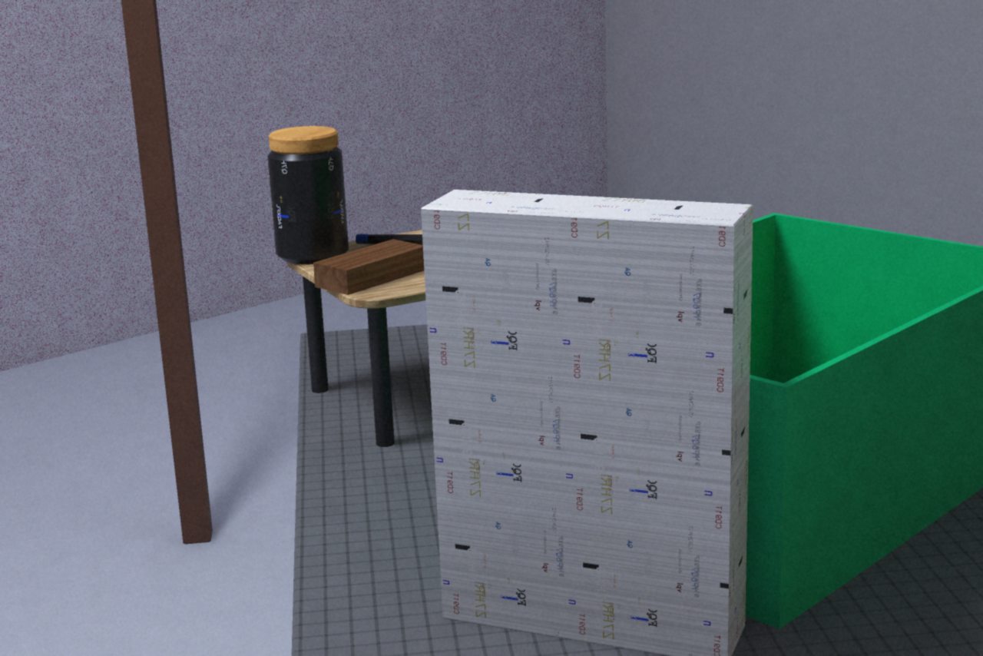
**Question:** I'm trying to tell which is farther from the camera, the block seen at 369,266 or the box seen at 591,415. Return JSON.
**Answer:** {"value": "block"}

**Question:** How far from the camera would you say the jar seen at 307,194 is? Use meters. No need to be exact. Return JSON.
**Answer:** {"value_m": 1.3}

**Question:** How much more distant than point 657,534 is point 885,268? Use meters. No need to be exact. Return JSON.
**Answer:** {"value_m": 0.4}

**Question:** How far away does point 68,152 sit from the point where this was shot? Use meters. No need to be exact. Return JSON.
**Answer:** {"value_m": 3.8}

**Question:** Is point 365,366 or is point 721,150 the farther one from the camera? Return JSON.
**Answer:** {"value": "point 721,150"}

**Question:** Give me the depth of point 762,405. Use meters. No need to be exact. Return JSON.
**Answer:** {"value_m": 0.9}

**Question:** point 881,409 further than 2 m from cam
Return JSON.
**Answer:** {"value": false}

**Question:** Could you work out the distance between point 762,405 and the jar seen at 307,194? Use meters. No need to be exact. Return JSON.
**Answer:** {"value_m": 0.5}

